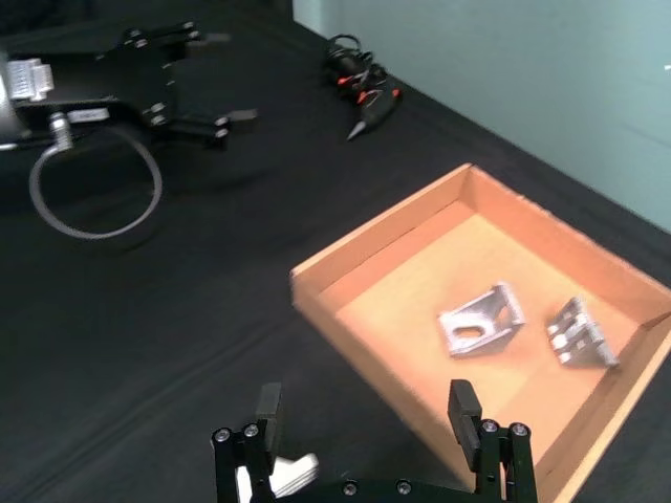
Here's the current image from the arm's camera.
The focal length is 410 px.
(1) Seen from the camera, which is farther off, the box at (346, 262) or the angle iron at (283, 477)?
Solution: The box.
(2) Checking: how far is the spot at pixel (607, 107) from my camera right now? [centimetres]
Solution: About 62.6 cm.
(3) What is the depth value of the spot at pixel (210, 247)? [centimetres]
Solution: About 34.2 cm.
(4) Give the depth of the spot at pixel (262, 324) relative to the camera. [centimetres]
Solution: About 29.9 cm.
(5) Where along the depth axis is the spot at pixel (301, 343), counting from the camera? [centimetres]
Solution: About 29.2 cm.
